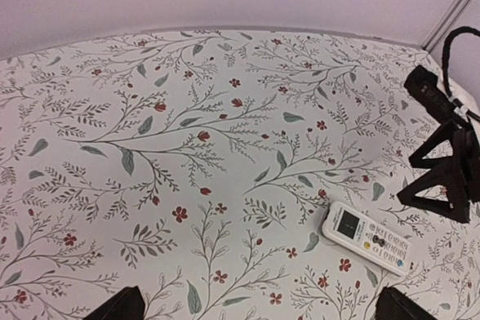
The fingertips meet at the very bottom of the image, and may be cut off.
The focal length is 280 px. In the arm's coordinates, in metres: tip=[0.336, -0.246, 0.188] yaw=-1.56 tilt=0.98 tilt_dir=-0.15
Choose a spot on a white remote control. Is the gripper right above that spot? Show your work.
White remote control: at (351, 229)
Going straight down, the gripper lands at: (214, 308)
Error right in the picture ≈ 0.149 m
Error up in the picture ≈ 0.087 m
Picture right, in the arm's axes = (cos(yaw), sin(yaw)) = (cos(-1.56), sin(-1.56)) = (0.011, -1.000)
Picture up, in the arm's axes = (-sin(yaw), cos(yaw)) = (1.000, 0.011)
Move = error right * picture right + error up * picture up = 0.149 * (0.011, -1.000) + 0.087 * (1.000, 0.011) = (0.089, -0.148) m
Target = tip + move = (0.336, -0.246) + (0.089, -0.148) = (0.425, -0.394) m
Distance to move = sqrt(0.089^2 + (-0.148)^2) = 0.173 m
Lined up (within 0.02 m)? 0.173 >= 0.02, so no
